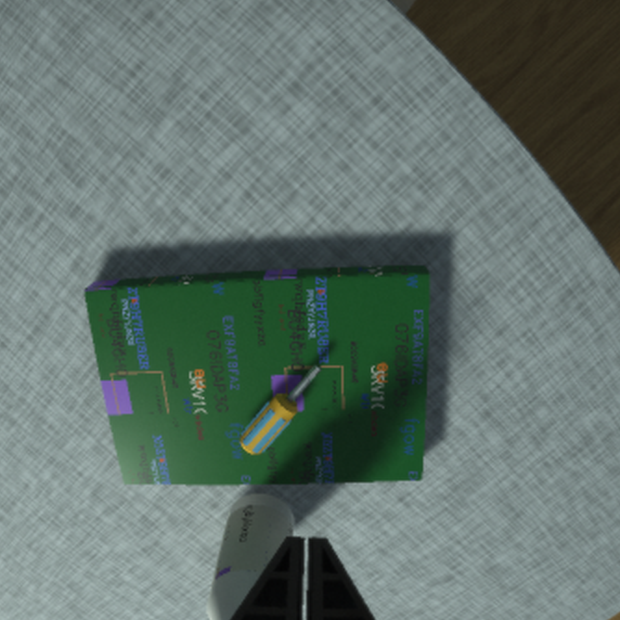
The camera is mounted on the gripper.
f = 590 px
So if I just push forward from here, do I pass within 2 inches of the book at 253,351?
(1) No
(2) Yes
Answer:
1
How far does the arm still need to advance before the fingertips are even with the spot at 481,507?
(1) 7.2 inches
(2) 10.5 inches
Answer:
2
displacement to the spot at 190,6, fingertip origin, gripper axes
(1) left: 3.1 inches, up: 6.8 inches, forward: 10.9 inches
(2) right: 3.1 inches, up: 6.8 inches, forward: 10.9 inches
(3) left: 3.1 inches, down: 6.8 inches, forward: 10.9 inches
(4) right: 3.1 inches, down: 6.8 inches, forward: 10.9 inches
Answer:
1
